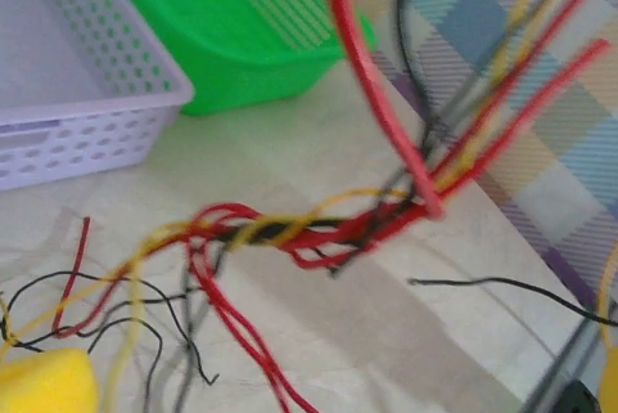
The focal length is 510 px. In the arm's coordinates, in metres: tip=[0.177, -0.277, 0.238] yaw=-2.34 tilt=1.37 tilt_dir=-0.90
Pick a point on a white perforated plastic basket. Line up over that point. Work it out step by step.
White perforated plastic basket: at (61, 86)
Spot straight below the gripper: below the picture
Error right in the picture ≈ -0.128 m
Error up in the picture ≈ 0.295 m
Picture right, in the arm's axes = (cos(yaw), sin(yaw)) = (cos(-2.34), sin(-2.34)) = (-0.696, -0.718)
Picture up, in the arm's axes = (-sin(yaw), cos(yaw)) = (0.718, -0.696)
Move = error right * picture right + error up * picture up = -0.128 * (-0.696, -0.718) + 0.295 * (0.718, -0.696) = (0.301, -0.113) m
New position = tip + move = (0.177, -0.277) + (0.301, -0.113) = (0.478, -0.390) m
Distance to move = sqrt(0.301^2 + (-0.113)^2) = 0.322 m
Lined up already (within 0.02 m)? 0.322 >= 0.02, so no
